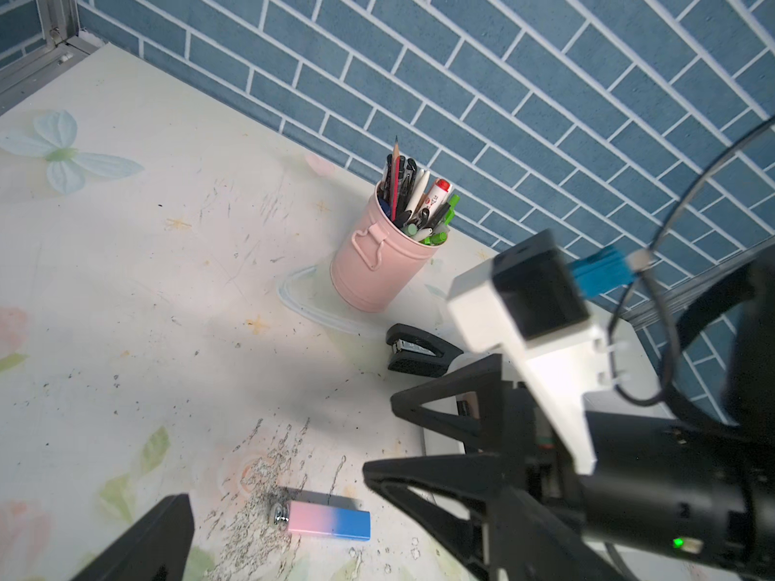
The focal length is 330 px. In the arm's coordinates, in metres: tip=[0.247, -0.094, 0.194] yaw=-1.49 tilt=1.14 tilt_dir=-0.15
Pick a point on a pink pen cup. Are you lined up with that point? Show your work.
Pink pen cup: pixel (377, 260)
Where the gripper would land, going straight down: (222, 535)
Gap right in the image: about 0.097 m
Gap up in the image: about 0.226 m
Image right, in the arm's axes = (cos(yaw), sin(yaw)) = (cos(-1.49), sin(-1.49)) = (0.081, -0.997)
Image up, in the arm's axes = (-sin(yaw), cos(yaw)) = (0.997, 0.081)
Move = gap right * image right + gap up * image up = 0.097 * (0.081, -0.997) + 0.226 * (0.997, 0.081) = (0.233, -0.078) m
Target = tip + move = (0.247, -0.094) + (0.233, -0.078) = (0.480, -0.172) m
Length of the move = sqrt(0.233^2 + (-0.078)^2) = 0.246 m
Lined up (within 0.02 m)? 0.246 >= 0.02, so no
